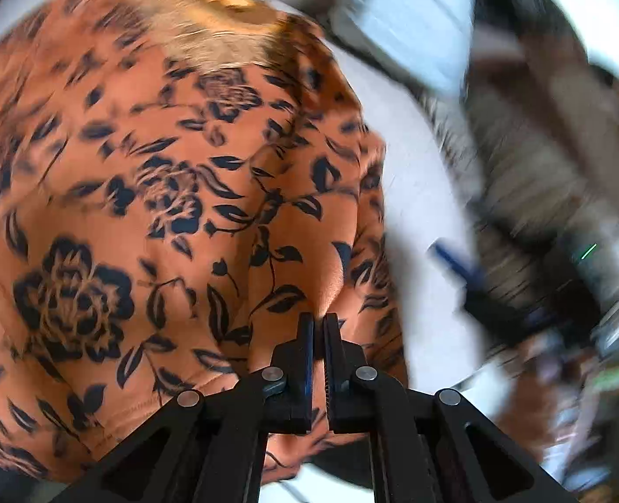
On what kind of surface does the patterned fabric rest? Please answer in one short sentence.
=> The patterned fabric rests on a whitish surface.
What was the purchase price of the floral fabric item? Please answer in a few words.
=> Cannot be determined from the photo.
Looking at this photo, is the point at (196,270) or the pale blue pillow seen at (407,37) farther from where the picture was taken?
=> The pale blue pillow seen at (407,37)
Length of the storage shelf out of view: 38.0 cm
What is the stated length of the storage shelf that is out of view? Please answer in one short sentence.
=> The stated length of the storage shelf is 38.0 cm.
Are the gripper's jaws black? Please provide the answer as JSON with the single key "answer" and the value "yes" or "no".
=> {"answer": "yes"}
